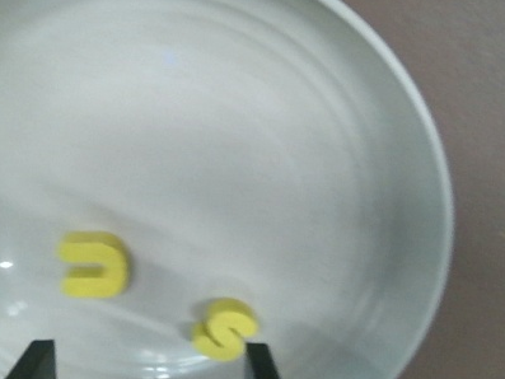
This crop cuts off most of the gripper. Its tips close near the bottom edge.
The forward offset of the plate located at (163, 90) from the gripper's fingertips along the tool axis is 5 mm.
